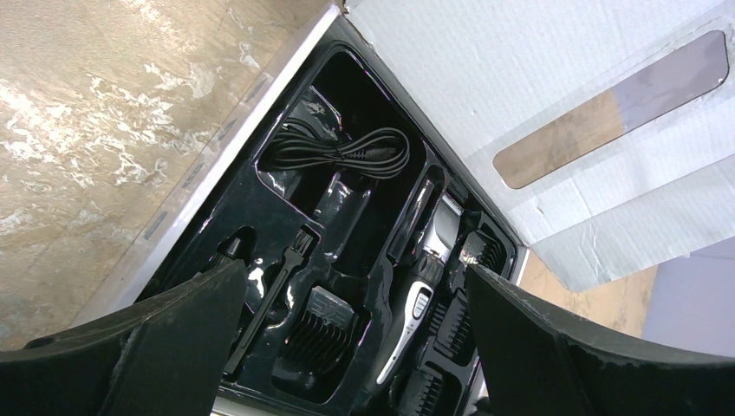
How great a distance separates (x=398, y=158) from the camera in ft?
0.866

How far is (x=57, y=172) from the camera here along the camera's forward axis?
0.176 m

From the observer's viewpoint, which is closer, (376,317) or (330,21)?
(330,21)

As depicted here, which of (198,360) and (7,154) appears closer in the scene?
(198,360)

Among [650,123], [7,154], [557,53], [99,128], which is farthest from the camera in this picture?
[650,123]

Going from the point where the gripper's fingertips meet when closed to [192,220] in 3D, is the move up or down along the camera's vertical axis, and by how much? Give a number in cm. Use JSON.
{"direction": "up", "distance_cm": 2.0}

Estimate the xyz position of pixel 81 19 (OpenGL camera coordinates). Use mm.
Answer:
(-143, 94, -180)

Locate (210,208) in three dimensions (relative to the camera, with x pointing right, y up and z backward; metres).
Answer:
(-0.074, 0.001, -0.168)

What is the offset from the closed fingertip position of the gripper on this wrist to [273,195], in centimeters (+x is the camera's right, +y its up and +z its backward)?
(-4.4, 3.2, -4.3)

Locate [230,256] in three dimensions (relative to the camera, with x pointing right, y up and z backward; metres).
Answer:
(-0.069, -0.022, -0.180)

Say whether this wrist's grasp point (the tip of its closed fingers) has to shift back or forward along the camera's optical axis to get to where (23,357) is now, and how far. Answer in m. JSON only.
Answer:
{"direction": "back", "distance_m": 0.088}

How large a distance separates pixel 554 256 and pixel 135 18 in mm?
356

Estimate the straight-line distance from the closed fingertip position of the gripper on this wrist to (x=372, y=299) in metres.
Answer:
0.097

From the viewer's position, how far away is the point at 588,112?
0.824ft

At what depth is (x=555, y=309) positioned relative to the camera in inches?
3.82

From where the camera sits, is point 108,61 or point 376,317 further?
point 376,317

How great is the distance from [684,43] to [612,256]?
0.173 metres

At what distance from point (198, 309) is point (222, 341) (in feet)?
0.076

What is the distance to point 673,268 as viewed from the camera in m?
0.897

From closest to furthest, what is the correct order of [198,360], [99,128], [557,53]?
[198,360] < [99,128] < [557,53]

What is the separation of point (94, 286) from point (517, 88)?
0.267 meters

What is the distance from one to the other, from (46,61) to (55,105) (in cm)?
2.0

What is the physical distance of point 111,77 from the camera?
0.188 m

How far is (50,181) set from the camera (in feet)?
0.573

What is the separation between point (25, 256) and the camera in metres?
0.170

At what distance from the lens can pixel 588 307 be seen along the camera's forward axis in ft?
1.981

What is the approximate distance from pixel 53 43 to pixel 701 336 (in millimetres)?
1087
